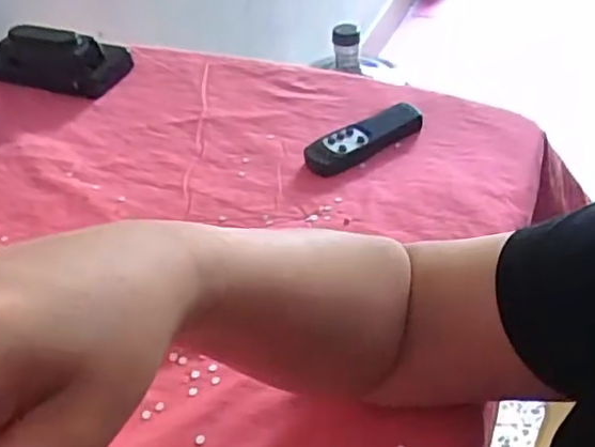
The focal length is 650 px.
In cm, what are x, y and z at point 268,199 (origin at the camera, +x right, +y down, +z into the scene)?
(-2.4, -2.0, 53.9)

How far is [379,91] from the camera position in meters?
0.671

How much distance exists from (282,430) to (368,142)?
279mm

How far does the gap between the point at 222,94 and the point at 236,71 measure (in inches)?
1.82

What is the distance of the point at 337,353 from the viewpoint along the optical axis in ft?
1.022

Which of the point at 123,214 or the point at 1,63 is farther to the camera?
the point at 1,63

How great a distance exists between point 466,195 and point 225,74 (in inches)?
12.45

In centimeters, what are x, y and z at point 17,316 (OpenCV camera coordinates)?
(-6.4, 2.1, 15.2)

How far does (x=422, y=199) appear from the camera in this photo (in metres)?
0.511

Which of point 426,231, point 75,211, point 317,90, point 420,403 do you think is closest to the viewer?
point 420,403

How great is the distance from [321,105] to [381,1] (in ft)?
7.552

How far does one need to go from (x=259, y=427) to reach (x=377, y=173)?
0.813 feet

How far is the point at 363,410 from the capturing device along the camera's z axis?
0.377m

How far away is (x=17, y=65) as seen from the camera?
70.9 centimetres

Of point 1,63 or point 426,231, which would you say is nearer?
point 426,231

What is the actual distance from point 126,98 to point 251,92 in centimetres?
12.7

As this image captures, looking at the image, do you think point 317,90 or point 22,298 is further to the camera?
point 317,90

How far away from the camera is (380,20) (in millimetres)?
2571

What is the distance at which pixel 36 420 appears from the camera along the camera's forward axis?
0.159m

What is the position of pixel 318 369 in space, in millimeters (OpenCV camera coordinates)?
(10, 70, 314)

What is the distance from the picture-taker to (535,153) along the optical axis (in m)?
0.563

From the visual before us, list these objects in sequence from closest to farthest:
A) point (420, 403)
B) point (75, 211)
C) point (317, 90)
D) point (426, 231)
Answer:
point (420, 403)
point (426, 231)
point (75, 211)
point (317, 90)

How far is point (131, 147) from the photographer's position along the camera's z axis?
0.608 meters
